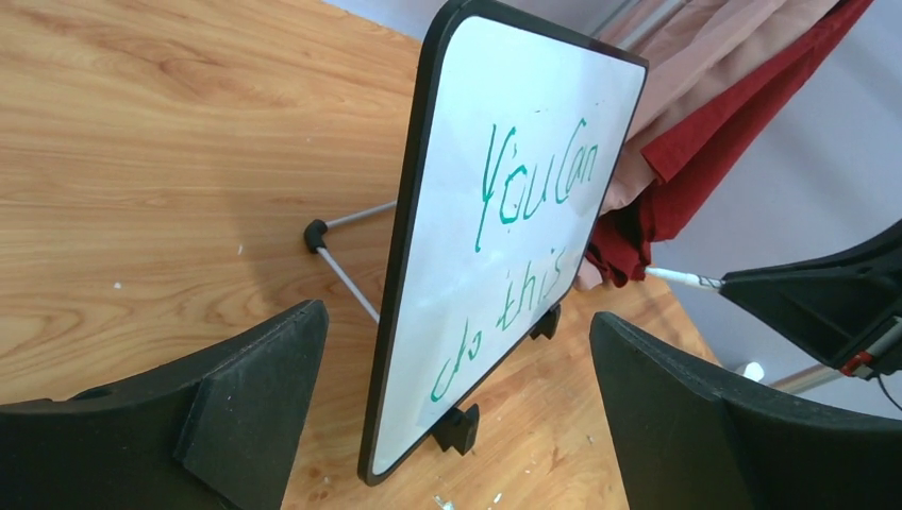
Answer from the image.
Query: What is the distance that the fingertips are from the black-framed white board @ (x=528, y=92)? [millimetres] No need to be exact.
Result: 99
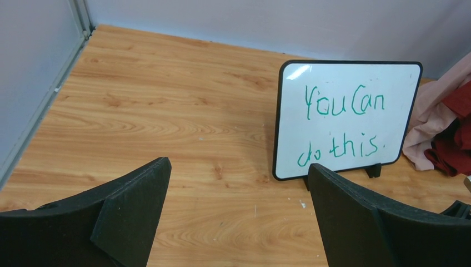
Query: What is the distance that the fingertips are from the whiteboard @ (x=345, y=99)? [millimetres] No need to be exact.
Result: 338
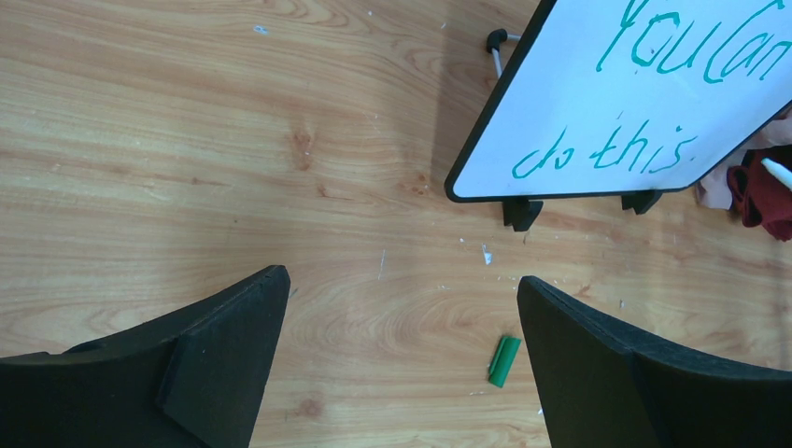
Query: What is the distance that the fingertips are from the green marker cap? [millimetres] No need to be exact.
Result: 208
